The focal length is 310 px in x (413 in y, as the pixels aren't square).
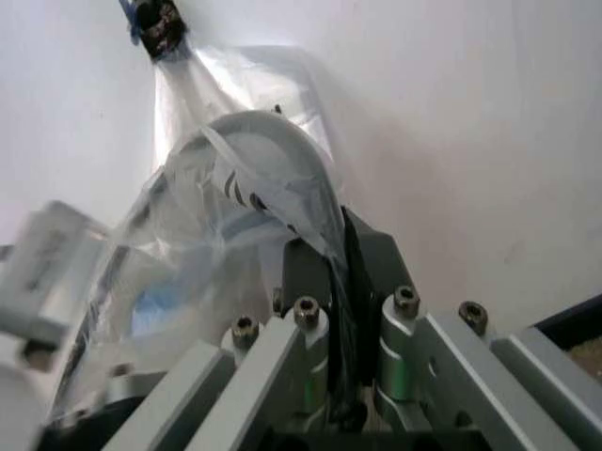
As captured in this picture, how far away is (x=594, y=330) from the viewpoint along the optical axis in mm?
453

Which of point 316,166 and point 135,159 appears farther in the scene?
point 135,159

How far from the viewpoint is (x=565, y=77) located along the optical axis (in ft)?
1.211

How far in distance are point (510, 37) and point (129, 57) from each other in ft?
1.554

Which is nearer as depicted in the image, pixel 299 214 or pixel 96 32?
pixel 299 214

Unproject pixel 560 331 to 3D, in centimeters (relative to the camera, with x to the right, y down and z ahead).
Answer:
(40.0, 11.9, 45.8)

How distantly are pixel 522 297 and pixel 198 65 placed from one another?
0.519 metres

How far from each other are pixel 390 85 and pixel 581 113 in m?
0.243

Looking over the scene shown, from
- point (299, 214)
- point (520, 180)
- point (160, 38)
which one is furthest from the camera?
point (520, 180)

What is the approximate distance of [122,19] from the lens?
37.9 cm

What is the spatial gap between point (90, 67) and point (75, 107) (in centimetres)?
5.0

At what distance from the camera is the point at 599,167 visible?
15.61 inches

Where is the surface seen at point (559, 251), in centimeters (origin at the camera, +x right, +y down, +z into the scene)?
(37.5, 2.6, 43.1)

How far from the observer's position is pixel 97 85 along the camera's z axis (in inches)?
15.88

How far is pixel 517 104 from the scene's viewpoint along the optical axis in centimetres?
38.0

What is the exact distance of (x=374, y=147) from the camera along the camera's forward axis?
405mm

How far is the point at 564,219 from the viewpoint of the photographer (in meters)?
0.418
